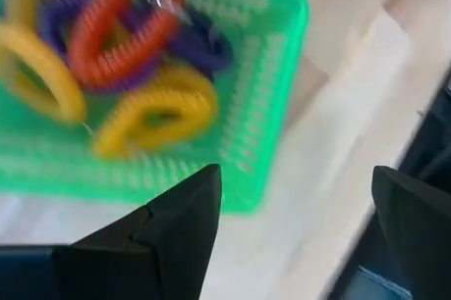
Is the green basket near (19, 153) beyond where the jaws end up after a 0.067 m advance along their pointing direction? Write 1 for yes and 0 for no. 0
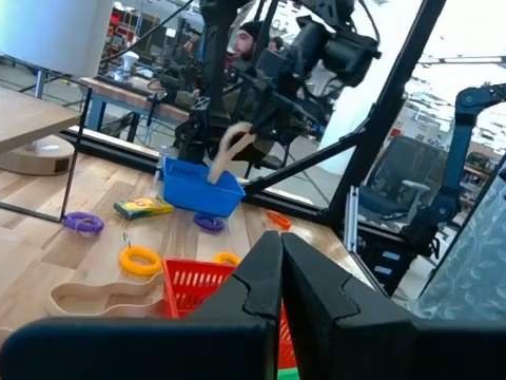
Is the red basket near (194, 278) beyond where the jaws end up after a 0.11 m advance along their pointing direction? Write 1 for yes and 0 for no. 1
